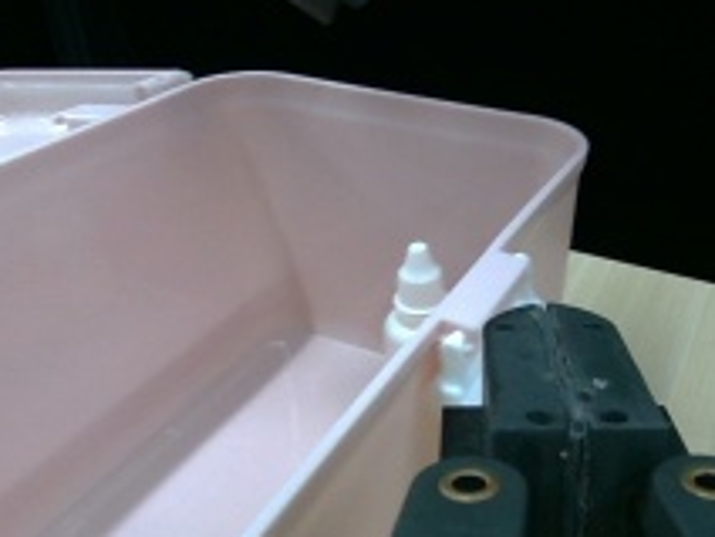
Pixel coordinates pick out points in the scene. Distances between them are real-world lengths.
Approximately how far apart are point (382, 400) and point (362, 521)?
0.090ft

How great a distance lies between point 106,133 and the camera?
26.8cm

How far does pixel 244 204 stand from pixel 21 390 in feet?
0.370

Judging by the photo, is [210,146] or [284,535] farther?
[210,146]

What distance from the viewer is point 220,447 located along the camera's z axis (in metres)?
0.297

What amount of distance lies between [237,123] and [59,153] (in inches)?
3.00

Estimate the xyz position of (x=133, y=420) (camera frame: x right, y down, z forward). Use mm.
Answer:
(-87, 61, 305)

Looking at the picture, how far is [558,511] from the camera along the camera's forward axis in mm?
73

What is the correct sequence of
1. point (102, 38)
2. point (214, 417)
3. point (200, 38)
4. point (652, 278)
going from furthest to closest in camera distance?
point (102, 38) > point (200, 38) > point (652, 278) > point (214, 417)

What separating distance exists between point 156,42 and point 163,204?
102.2 cm

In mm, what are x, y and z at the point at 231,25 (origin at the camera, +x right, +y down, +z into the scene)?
(-177, -352, 1130)

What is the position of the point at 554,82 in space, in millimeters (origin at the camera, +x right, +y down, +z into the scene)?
(238, -223, 865)

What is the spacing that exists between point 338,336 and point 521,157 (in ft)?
0.447

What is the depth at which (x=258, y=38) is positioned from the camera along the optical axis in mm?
1117

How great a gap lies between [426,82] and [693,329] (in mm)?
700

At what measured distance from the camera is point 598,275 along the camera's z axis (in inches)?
15.37

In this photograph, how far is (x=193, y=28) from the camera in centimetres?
117.4

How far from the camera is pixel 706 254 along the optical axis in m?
0.851

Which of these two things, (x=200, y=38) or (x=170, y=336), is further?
(x=200, y=38)

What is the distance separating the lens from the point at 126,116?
274 mm

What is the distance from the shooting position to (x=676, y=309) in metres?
0.361

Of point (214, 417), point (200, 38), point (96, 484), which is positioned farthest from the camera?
point (200, 38)

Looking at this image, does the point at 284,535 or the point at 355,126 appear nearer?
the point at 284,535
